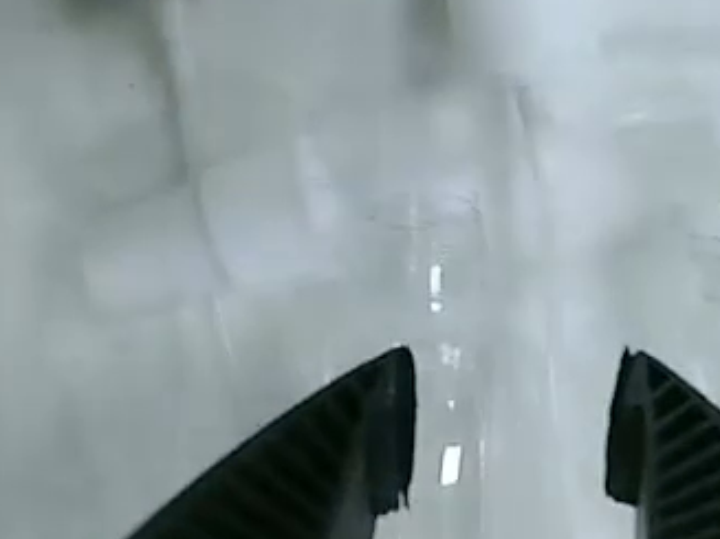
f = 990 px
Relative to the camera, is the spot at column 315, row 445 farther off than the spot at column 604, row 399? Yes or no?
no
Between the spot at column 688, row 480 and the spot at column 179, row 86, how much farther out is the latter?
73 mm
Let me know the depth of the spot at column 503, row 467.
197 mm
depth of the spot at column 527, row 526
201 mm
How far does the camera sit from the spot at column 159, row 210?
186 mm
